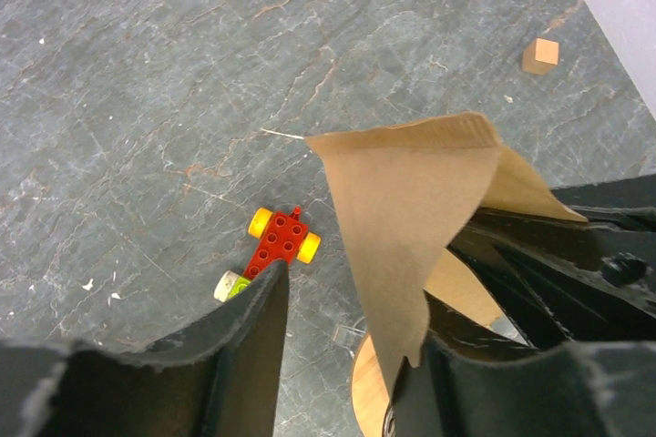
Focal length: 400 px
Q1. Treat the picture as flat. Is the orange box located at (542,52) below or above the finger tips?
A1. above

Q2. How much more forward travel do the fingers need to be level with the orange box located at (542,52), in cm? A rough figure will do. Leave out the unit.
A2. 31

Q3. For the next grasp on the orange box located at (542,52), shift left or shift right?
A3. right

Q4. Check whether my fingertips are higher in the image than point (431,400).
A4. yes

